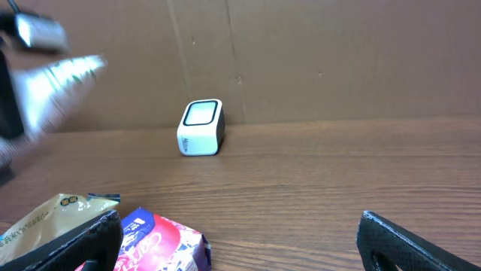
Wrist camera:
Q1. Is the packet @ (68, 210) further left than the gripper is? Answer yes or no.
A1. Yes.

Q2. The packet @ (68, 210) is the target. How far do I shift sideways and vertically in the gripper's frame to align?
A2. 24.4 centimeters to the left, then 17.0 centimeters down.

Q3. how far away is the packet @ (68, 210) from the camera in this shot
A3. 34.4 centimeters.

